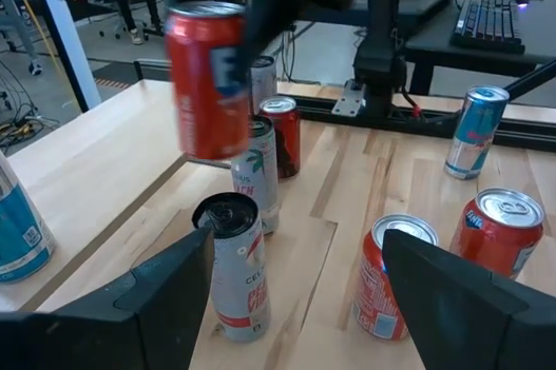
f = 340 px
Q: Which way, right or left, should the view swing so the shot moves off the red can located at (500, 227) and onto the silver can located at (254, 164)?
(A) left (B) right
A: A
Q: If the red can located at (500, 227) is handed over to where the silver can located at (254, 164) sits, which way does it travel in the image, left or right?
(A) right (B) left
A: B
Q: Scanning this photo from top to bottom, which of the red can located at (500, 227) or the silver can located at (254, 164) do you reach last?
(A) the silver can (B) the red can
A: B
